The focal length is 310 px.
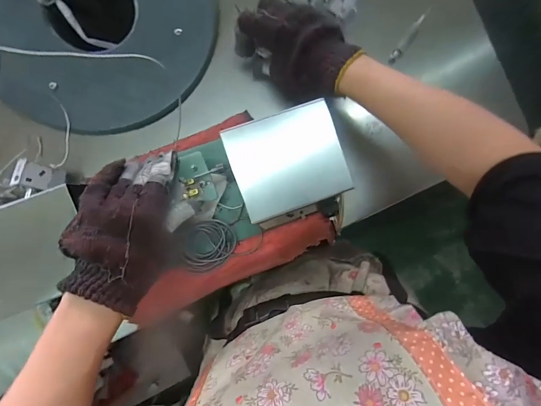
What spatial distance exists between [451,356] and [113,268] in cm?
28.8

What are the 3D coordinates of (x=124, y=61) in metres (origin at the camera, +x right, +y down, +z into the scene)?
(-0.193, -0.190, 0.444)

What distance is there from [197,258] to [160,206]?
0.115 m

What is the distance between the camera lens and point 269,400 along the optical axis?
0.210 m

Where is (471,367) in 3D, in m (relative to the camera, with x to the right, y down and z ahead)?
(0.134, 0.110, 0.196)

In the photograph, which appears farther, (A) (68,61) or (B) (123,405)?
(B) (123,405)

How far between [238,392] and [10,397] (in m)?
0.198

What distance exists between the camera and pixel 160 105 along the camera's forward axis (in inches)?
17.89

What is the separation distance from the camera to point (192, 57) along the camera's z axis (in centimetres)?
44.4

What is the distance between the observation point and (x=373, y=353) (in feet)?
0.685

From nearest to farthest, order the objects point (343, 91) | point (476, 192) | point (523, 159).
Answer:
point (523, 159)
point (476, 192)
point (343, 91)

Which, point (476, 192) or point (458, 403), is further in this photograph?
point (476, 192)

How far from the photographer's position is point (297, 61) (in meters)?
0.347

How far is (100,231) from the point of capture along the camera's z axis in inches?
12.09

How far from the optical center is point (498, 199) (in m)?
0.254

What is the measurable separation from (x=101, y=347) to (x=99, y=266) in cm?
7.2

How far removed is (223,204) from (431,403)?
1.078 ft

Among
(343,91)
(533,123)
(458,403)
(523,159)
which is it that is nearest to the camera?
(458,403)

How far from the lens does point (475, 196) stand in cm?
27.9

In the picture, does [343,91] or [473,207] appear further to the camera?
[343,91]

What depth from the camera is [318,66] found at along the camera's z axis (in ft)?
1.110

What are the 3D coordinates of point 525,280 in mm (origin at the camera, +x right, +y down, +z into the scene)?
(197, 60, 223)

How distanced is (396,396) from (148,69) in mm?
465
